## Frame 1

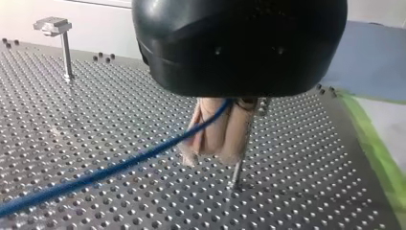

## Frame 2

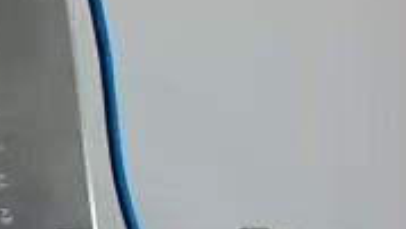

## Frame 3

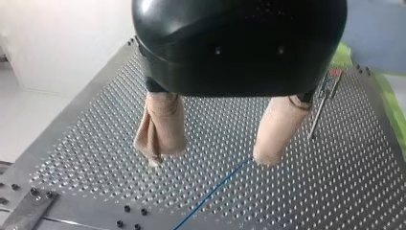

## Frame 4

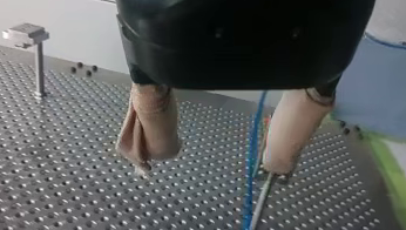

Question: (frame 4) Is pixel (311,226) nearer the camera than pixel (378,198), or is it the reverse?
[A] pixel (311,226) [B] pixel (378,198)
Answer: A

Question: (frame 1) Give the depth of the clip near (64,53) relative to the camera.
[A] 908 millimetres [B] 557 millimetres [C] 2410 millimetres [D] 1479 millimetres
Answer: B

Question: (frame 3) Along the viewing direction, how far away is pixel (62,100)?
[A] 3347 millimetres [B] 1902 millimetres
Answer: B

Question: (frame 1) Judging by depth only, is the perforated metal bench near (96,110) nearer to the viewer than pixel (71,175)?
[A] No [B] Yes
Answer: A

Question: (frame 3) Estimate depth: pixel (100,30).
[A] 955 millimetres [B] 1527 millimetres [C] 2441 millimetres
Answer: B

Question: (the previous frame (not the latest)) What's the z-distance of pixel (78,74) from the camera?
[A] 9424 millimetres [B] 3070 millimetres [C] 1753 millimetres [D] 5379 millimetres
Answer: C

